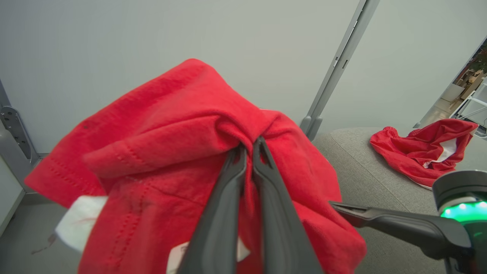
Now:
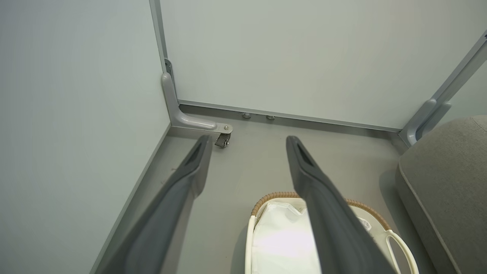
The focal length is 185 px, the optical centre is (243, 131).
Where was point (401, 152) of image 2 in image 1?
hidden
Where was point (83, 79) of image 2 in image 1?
out of view
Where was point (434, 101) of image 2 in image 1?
[309, 117]
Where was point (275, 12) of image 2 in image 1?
[145, 49]
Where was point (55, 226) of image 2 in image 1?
out of view
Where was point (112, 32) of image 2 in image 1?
out of view
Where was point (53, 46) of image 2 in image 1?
out of view
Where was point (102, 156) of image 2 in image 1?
out of view
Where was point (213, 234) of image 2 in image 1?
out of view
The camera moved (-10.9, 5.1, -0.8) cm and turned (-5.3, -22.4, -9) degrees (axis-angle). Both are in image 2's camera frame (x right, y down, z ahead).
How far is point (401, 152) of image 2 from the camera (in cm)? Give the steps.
Same point in image 1: hidden, so can't triangulate
Depth by eye ≈ 75.6 cm
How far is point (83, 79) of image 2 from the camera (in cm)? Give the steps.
Same point in image 1: out of view, so can't triangulate
Depth by eye ≈ 25.8 cm
